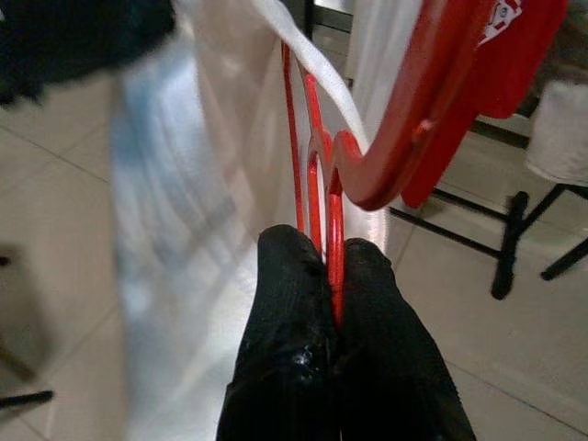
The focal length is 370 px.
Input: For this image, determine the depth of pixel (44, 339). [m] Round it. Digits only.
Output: 0.85
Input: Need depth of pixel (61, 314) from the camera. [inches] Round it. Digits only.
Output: 35
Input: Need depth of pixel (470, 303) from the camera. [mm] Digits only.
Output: 915
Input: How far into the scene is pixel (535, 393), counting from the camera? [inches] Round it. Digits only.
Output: 33
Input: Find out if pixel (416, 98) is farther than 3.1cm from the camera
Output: yes
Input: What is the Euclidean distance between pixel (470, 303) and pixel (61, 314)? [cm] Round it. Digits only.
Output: 99
